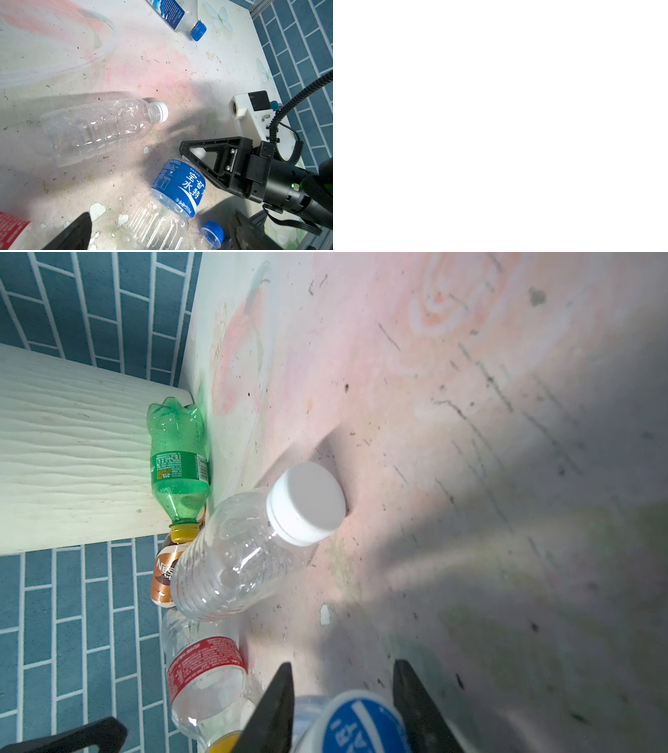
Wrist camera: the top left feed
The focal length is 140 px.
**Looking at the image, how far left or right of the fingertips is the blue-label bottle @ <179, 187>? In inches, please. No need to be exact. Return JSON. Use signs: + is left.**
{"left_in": -1}

